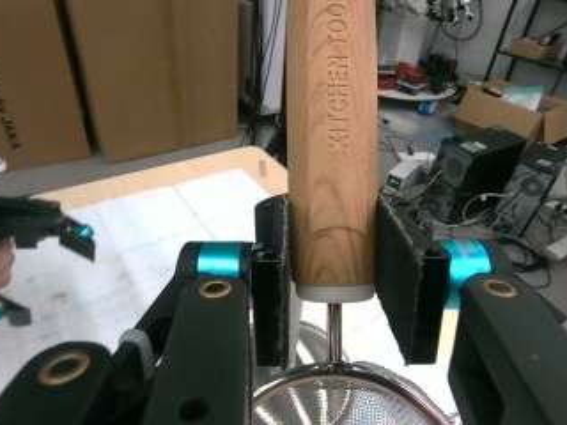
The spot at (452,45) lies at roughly 3.22 m from the camera.
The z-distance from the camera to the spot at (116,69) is 1.73 m.
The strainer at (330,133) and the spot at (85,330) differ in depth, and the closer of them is the strainer at (330,133).
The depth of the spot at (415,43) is 2.95 m.
